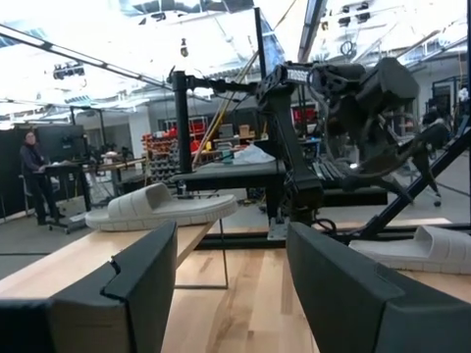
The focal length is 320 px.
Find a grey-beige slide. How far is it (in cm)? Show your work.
Location: (442, 250)
Edges: (431, 271), (434, 228)
Size in the image = sqrt((434 - 431)**2 + (271 - 228)**2) = 43 px
Actual size ~ 9.2 cm
Distance = focal length * actual size / size in the image = 320 * 9.2 / 43 = 68.5 cm
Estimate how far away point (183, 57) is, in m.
4.979
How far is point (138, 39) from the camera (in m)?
4.845
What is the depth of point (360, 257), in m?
0.078
